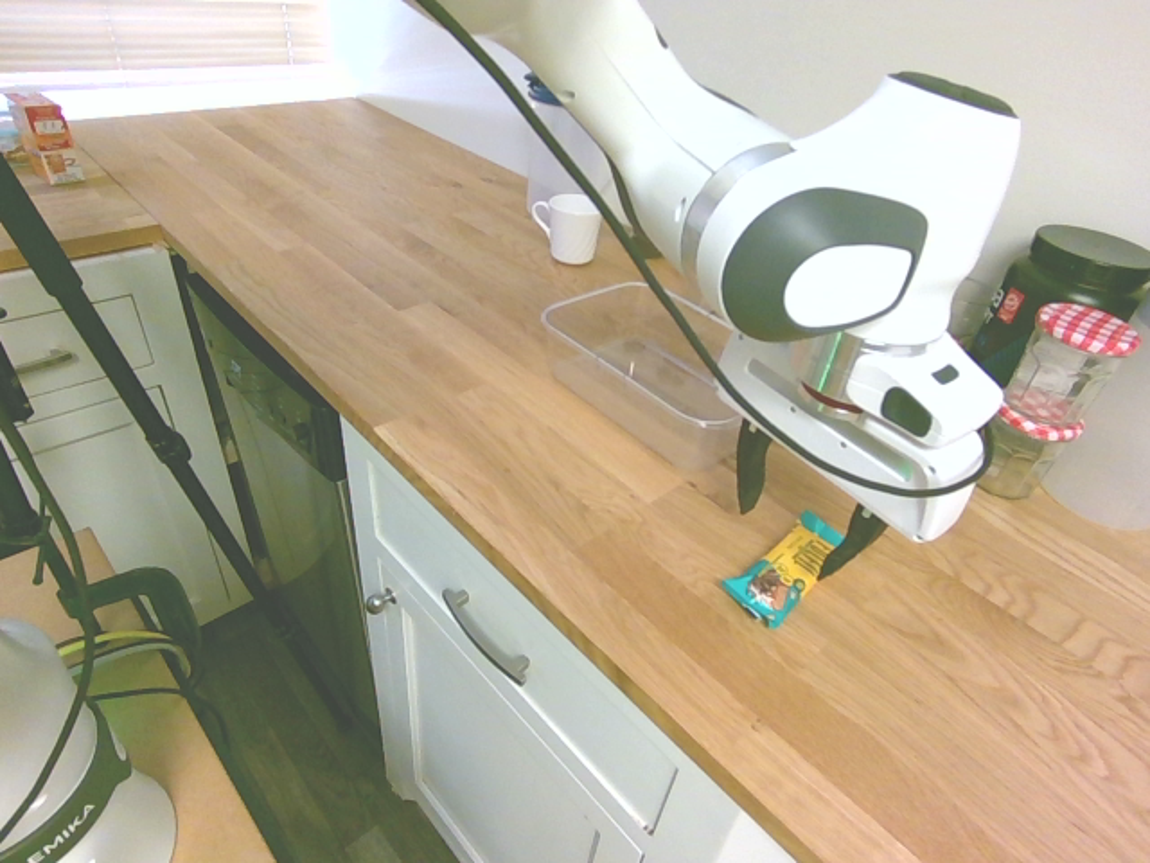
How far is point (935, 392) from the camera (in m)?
0.403
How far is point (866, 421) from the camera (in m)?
0.435
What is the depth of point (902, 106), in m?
0.337
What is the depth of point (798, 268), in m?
0.329
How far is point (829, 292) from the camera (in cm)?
34.2
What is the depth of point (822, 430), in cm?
48.1
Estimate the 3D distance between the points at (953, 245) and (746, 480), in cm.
25.7
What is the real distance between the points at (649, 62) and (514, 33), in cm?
10.0
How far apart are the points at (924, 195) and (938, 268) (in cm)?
4.6
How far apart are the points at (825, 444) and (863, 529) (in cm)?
6.6
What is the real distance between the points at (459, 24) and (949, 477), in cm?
34.9
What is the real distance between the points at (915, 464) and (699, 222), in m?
0.205
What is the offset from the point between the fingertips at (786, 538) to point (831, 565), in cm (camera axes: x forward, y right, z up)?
-4.7, 1.9, -1.3
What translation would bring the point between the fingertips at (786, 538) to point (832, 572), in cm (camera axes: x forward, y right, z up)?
-4.6, 2.1, -1.9
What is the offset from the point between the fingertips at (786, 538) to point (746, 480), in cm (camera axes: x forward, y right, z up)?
0.0, -3.2, 4.7
